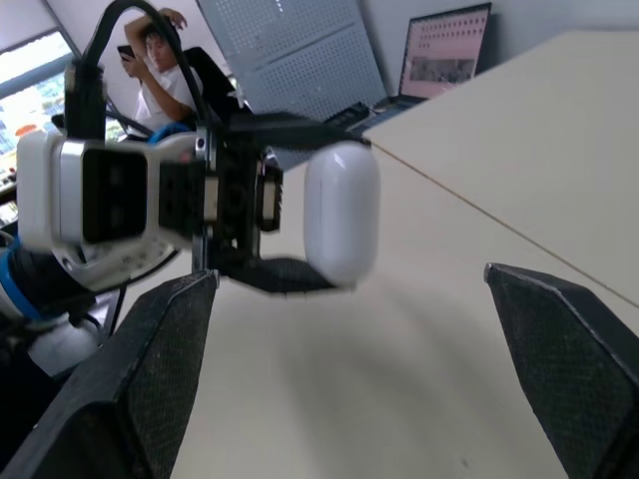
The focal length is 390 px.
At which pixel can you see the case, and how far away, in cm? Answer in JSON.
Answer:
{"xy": [341, 211], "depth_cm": 13.5}

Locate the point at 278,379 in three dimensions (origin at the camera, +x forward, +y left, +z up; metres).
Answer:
(0.294, 0.032, -0.107)

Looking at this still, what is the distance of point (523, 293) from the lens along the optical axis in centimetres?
8.4

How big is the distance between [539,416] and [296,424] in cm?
20.8

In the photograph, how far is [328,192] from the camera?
0.452 feet

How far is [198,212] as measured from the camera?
0.179 m

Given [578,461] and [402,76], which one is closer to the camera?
[578,461]

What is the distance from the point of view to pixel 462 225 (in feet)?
1.203

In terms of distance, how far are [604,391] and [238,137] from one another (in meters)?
0.165

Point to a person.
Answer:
(169, 71)

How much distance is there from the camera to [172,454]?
0.070 m

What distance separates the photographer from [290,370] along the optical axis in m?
0.296

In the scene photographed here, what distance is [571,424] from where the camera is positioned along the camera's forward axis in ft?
0.225

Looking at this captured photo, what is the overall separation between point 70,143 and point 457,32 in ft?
2.944

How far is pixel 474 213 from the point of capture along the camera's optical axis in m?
0.374

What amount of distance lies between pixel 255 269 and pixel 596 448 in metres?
0.139

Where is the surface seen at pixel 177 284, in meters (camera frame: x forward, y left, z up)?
(0.083, 0.031, -0.010)

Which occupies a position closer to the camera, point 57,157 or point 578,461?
point 578,461

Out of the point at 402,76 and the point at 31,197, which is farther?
the point at 402,76
